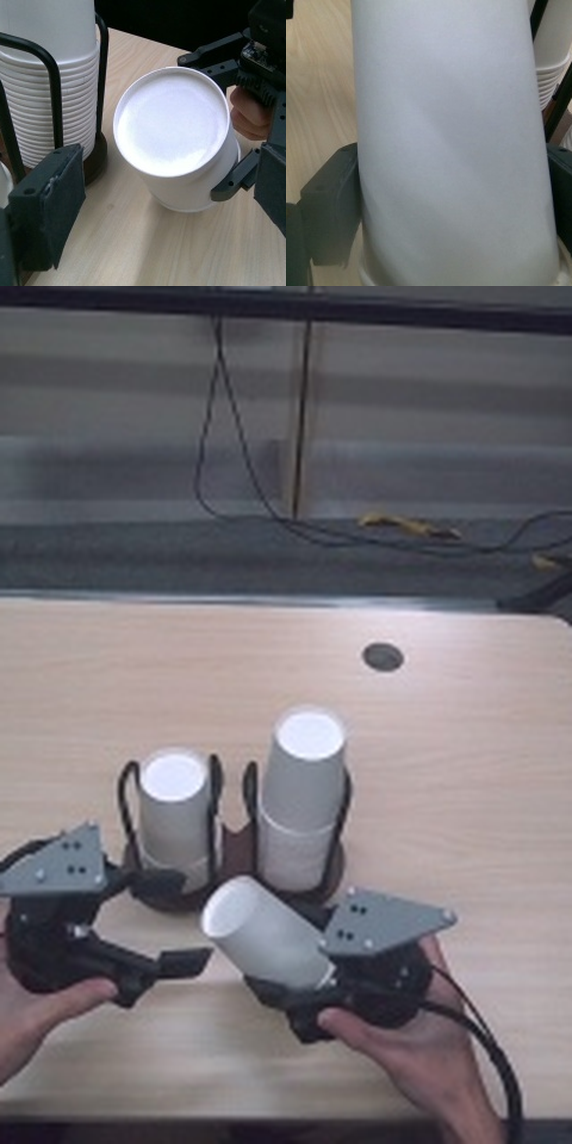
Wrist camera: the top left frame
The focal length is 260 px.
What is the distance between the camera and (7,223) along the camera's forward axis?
0.206 feet

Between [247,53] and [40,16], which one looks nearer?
[40,16]

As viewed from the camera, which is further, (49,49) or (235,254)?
(235,254)

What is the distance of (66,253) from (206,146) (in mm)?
135

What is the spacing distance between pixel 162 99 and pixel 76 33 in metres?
0.079

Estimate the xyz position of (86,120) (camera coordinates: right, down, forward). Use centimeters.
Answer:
(-4.6, -1.8, 21.2)

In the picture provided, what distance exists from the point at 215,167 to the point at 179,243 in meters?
0.098

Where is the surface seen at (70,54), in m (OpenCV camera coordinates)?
(-0.046, -0.057, 0.166)

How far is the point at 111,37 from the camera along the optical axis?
0.500 m

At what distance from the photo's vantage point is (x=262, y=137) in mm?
233

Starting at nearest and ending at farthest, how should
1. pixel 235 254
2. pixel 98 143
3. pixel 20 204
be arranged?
pixel 20 204
pixel 235 254
pixel 98 143

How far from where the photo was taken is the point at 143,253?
19.4cm

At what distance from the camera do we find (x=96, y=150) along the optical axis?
0.819 ft

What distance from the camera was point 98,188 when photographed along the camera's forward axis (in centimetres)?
23.1

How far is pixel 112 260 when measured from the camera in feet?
0.612

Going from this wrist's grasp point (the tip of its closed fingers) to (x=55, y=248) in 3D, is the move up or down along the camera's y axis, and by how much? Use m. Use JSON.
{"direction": "down", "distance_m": 0.022}

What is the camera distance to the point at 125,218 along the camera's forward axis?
0.213 meters

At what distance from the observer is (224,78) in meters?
0.191

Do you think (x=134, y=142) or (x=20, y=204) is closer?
(x=20, y=204)

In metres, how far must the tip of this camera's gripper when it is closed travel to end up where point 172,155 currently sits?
0.005

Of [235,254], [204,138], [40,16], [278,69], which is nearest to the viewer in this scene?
[204,138]

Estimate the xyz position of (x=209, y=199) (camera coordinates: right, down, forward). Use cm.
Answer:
(4.3, 3.6, 16.6)

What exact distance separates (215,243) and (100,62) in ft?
0.570

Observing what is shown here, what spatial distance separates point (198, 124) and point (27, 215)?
0.262 feet

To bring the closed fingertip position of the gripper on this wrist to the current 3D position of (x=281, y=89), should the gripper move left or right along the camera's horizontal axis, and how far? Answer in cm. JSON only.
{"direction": "right", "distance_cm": 8.4}

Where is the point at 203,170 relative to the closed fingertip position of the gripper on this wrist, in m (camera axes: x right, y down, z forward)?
(0.016, 0.005, 0.003)

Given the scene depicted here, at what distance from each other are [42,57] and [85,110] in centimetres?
6.7
